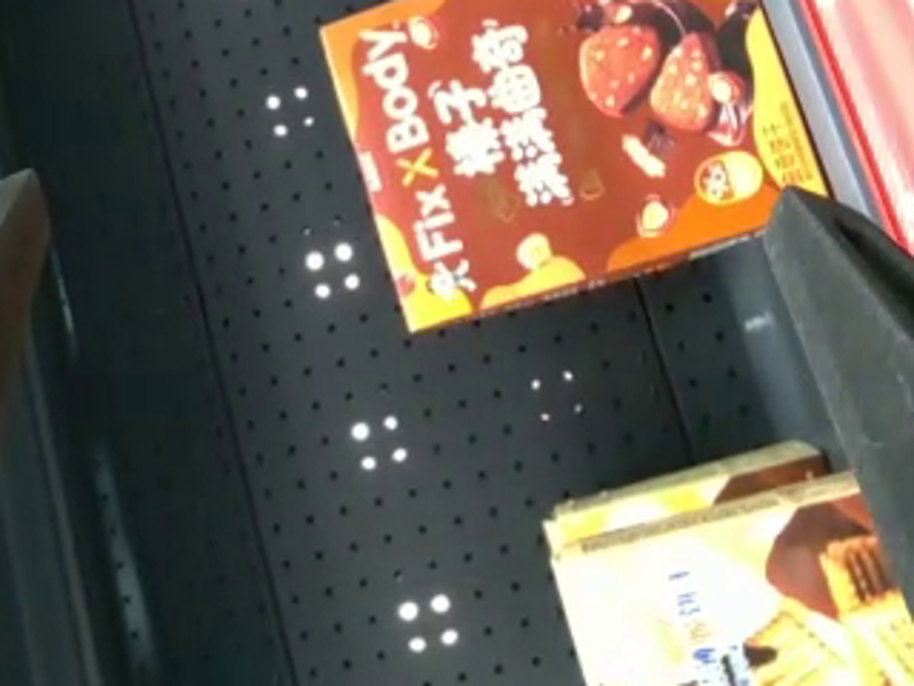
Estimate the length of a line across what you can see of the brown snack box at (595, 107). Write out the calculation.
Actual size ≈ 17.2 cm
Endpoints: (366, 192), (779, 41)
Size in pixels = √((779 − 366)² + (192 − 41)²) = 440 px
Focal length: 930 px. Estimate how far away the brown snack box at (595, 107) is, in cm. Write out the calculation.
Distance from the camera = focal length × actual size ÷ size in pixels = 930 × 17.2 ÷ 440 = 36.4 cm
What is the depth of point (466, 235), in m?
0.377
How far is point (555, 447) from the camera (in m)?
0.572
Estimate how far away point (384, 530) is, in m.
0.594
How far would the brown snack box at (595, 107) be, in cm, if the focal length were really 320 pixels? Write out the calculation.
Distance from the camera = focal length × actual size ÷ size in pixels = 320 × 17.2 ÷ 440 = 12.5 cm
